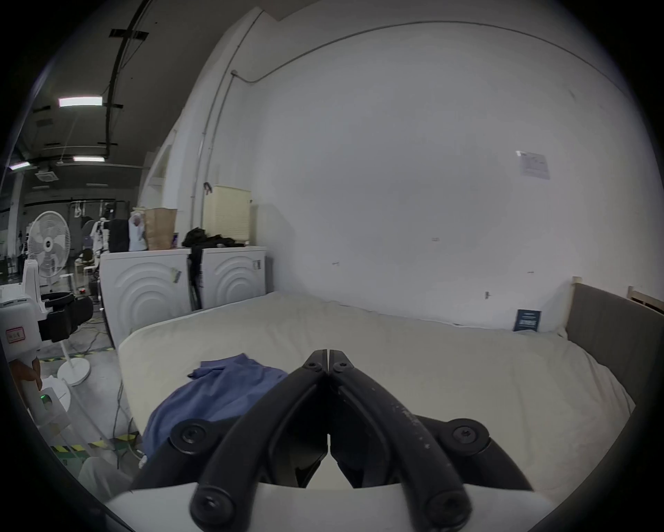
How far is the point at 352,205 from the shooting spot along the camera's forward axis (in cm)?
126.3

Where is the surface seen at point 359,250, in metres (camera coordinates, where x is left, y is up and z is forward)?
(-0.180, 0.104, 1.259)

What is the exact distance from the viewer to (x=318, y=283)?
4.742 feet

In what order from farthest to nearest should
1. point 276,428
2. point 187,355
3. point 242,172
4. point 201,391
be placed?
point 242,172 → point 187,355 → point 201,391 → point 276,428

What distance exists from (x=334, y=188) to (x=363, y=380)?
1379 millimetres

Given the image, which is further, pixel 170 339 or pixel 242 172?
pixel 242 172

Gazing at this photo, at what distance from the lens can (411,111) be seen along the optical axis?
3.191ft

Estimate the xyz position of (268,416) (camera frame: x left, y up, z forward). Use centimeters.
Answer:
(2.1, -5.0, 5.1)

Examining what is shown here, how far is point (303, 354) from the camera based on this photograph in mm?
632

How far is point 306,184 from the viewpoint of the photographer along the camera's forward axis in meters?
1.438

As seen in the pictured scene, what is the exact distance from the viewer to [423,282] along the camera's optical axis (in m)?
1.062

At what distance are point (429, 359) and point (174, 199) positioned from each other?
2.353 meters

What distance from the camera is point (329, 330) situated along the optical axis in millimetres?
839

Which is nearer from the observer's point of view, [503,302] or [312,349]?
[312,349]

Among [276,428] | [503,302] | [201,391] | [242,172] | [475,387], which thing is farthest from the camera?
[242,172]

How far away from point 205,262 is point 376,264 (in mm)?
1080

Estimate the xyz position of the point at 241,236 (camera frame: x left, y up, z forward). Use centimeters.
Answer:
(78.6, 25.9, 158.0)

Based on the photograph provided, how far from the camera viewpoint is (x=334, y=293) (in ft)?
4.513

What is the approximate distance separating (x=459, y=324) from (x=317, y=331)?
811 millimetres

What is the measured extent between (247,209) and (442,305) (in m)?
1.677

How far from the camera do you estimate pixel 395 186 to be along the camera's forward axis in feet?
3.614

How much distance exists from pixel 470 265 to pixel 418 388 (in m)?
0.780

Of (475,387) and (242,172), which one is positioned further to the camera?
(242,172)
